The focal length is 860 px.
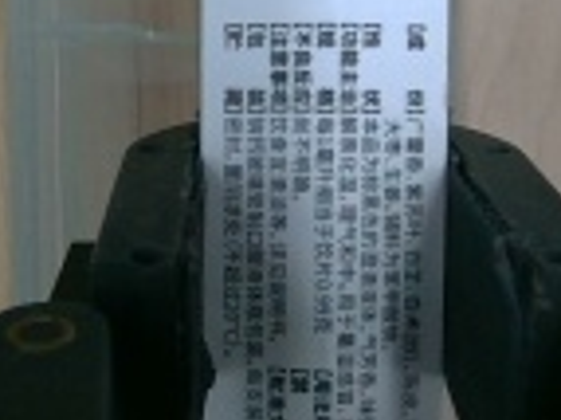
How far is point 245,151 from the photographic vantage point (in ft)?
0.307

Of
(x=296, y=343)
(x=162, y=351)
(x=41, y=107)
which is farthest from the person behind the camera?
(x=41, y=107)

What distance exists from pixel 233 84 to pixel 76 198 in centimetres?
12.1

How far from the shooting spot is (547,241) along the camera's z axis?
7.9 cm

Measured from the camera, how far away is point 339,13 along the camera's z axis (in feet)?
0.301

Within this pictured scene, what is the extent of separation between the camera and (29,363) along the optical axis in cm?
6.7

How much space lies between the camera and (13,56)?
0.660ft

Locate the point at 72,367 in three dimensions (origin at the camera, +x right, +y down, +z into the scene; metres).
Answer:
(-0.016, 0.012, 0.067)

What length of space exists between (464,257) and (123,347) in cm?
3.6

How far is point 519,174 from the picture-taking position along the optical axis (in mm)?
92

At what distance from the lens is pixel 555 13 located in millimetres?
210

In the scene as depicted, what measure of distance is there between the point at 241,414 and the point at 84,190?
12.0 centimetres

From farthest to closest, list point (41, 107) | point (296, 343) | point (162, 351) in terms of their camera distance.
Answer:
point (41, 107) → point (296, 343) → point (162, 351)

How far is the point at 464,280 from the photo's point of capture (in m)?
0.089

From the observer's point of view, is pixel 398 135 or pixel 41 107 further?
pixel 41 107

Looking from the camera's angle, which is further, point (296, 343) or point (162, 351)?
point (296, 343)

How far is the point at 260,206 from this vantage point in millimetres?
94

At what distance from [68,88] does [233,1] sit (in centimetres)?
12.0

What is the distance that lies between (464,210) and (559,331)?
0.018m

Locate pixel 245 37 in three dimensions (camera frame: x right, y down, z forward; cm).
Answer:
(-0.4, -1.9, 9.2)

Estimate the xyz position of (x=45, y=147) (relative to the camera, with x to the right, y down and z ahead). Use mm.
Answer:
(-57, -15, 203)

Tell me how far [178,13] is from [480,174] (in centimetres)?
12.8
